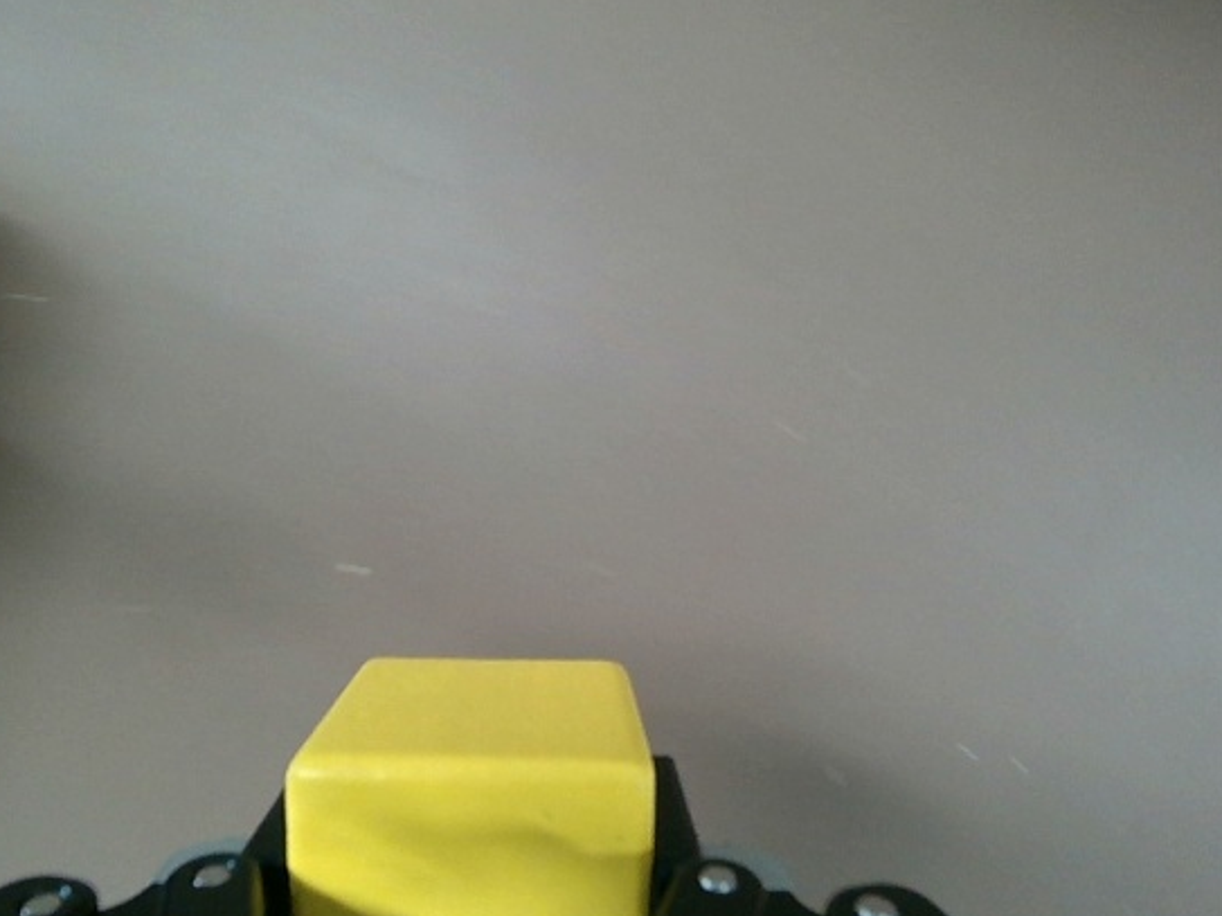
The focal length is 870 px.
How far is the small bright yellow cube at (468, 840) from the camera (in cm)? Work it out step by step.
Actual size ~ 5.1 cm
Edges: (289, 840), (651, 840)
Apparent size = 651 - 289 = 362 px
Depth = focal length * actual size / apparent size = 870 * 5.1 / 362 = 12.3 cm
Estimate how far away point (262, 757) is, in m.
0.39
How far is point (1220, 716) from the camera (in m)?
0.35
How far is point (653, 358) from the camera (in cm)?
36.3
